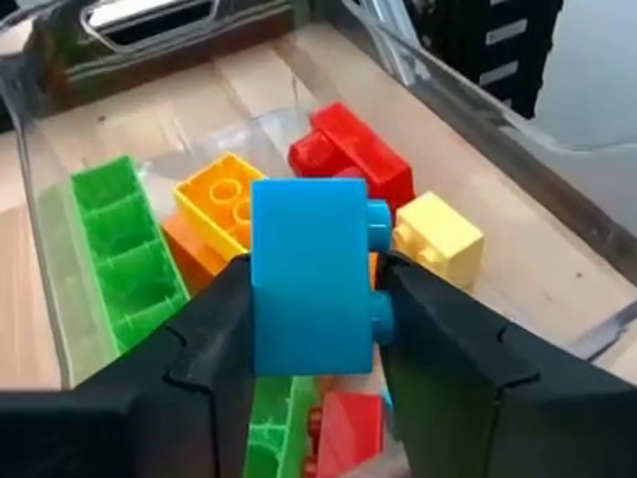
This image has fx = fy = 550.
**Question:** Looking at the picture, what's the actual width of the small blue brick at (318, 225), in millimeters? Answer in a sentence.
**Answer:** The span of the small blue brick at (318, 225) from edge to edge is 18mm.

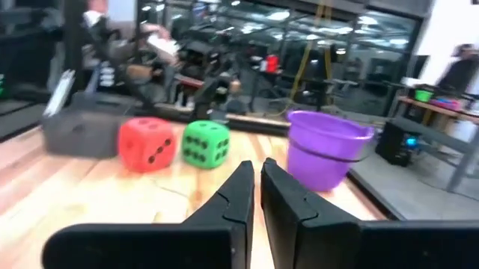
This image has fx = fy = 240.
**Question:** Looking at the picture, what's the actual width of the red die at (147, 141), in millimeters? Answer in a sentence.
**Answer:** The span of the red die at (147, 141) from edge to edge is 103mm.

